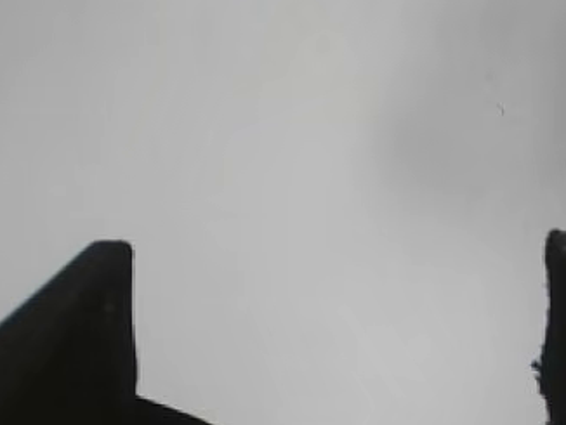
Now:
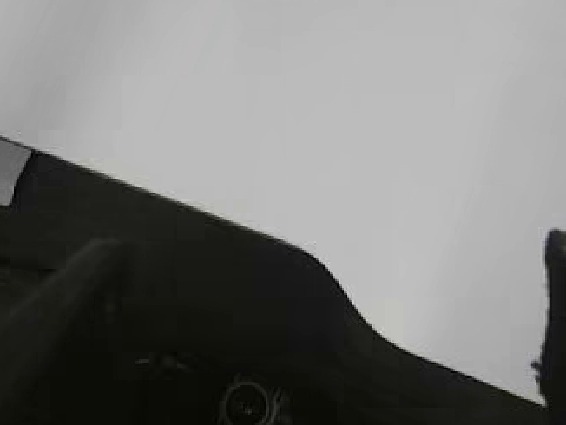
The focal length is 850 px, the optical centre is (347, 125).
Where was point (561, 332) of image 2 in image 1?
on the gripper
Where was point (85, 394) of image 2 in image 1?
on the gripper
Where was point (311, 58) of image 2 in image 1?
[186, 161]
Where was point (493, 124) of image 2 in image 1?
[445, 252]
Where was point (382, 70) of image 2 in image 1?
[285, 176]
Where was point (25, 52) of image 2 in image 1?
out of view
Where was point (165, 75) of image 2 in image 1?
out of view
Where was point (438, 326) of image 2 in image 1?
out of view
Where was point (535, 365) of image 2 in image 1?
on the gripper
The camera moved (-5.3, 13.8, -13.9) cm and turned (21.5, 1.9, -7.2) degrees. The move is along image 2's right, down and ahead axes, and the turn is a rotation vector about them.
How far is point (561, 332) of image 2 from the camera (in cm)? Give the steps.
In image 1: it moves with the camera, so can't triangulate
Depth by eye ≈ 10.9 cm
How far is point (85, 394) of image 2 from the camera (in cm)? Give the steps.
In image 1: it moves with the camera, so can't triangulate
Depth by eye ≈ 10.0 cm
